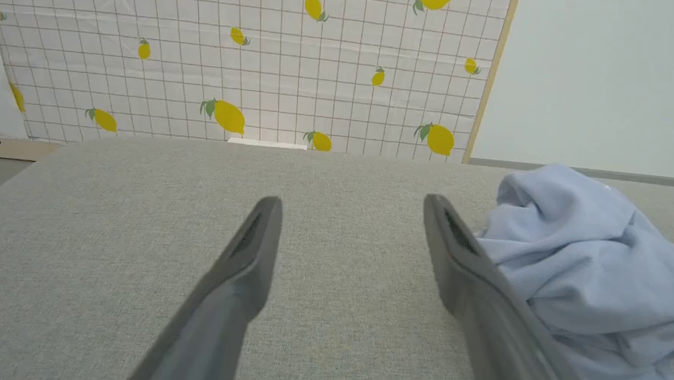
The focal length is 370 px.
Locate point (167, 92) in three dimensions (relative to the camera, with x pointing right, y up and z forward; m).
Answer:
(-0.441, 0.254, 0.933)

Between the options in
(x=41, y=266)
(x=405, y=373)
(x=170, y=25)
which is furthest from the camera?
(x=170, y=25)

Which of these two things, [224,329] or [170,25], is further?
[170,25]

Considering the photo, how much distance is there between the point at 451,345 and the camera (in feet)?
0.791

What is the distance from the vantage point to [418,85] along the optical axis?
0.935m

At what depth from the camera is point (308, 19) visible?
850 mm

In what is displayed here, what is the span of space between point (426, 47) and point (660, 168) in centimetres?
109.7

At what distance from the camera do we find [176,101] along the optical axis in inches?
37.27

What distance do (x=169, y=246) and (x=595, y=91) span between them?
1342mm

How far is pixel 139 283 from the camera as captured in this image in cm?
26.0

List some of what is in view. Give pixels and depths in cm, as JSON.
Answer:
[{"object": "garment", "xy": [607, 284], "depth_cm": 18.7}]

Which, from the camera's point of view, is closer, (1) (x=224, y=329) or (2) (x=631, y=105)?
(1) (x=224, y=329)

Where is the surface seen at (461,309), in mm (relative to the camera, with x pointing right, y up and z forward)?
(27, -26, 79)

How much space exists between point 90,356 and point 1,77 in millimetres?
1064

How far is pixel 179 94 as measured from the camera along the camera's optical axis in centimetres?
93.8

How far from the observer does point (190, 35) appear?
863 millimetres

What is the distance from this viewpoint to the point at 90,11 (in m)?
0.827

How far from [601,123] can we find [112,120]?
152.6 centimetres
